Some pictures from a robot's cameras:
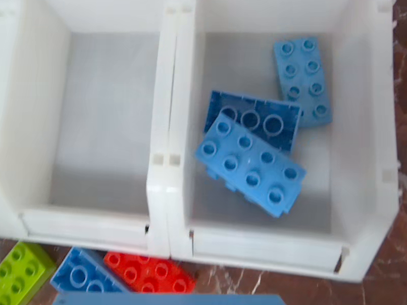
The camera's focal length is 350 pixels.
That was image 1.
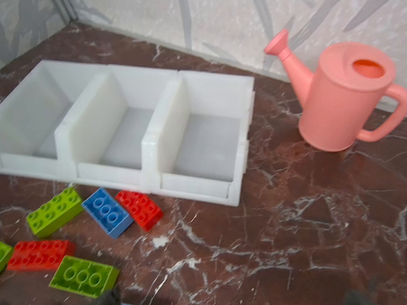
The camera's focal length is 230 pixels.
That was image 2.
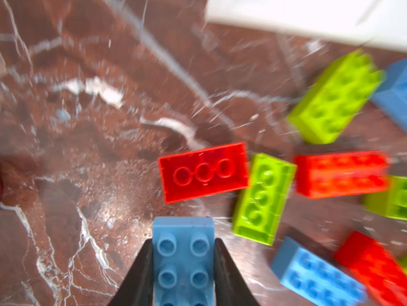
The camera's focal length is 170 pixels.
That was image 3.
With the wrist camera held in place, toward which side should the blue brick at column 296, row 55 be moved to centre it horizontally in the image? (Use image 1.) Left.
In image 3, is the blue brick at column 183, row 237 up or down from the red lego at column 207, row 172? Down.
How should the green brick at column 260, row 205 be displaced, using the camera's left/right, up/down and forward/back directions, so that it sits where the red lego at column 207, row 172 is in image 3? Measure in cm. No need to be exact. Left by 5 centimetres, up by 3 centimetres, back by 1 centimetre.
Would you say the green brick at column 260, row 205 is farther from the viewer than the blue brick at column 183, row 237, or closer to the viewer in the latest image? Farther.
